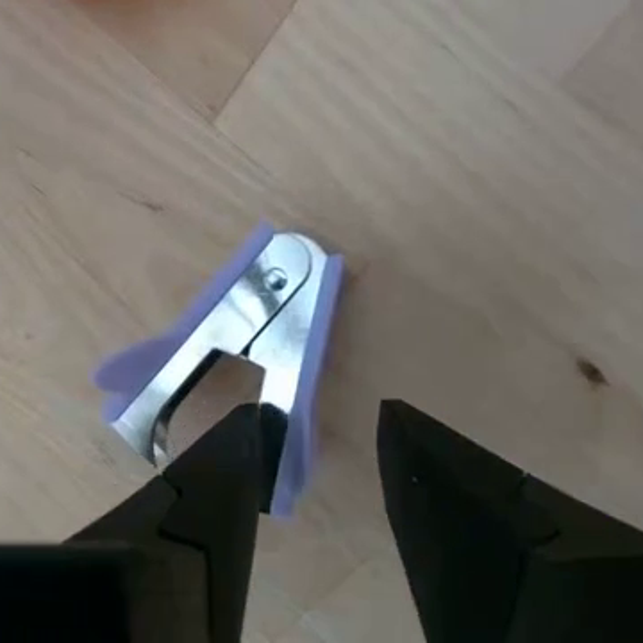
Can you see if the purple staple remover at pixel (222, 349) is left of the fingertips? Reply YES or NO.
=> YES.
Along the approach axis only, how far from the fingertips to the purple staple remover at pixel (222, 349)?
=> 8 mm.
